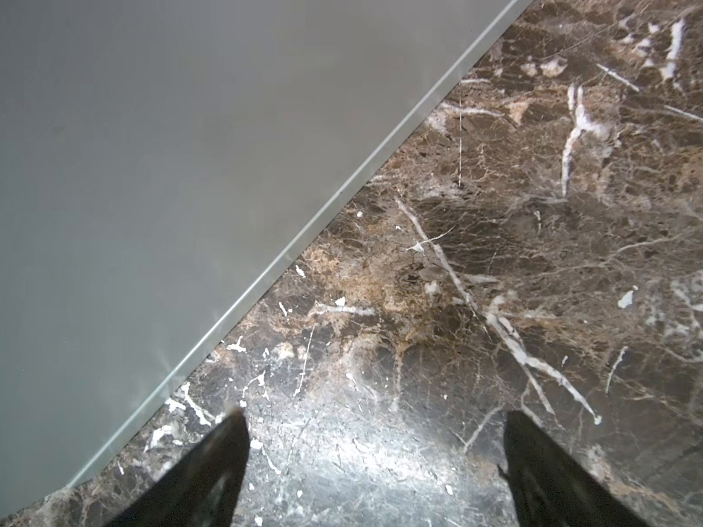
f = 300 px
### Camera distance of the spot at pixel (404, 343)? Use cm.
19.0 cm

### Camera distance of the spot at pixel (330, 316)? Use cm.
20.4 cm

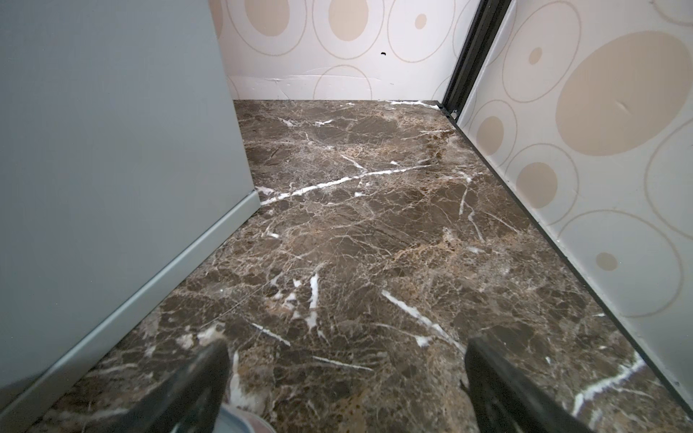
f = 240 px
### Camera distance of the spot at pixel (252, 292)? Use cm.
18.1 cm

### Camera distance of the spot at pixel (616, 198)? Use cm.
24.7 cm

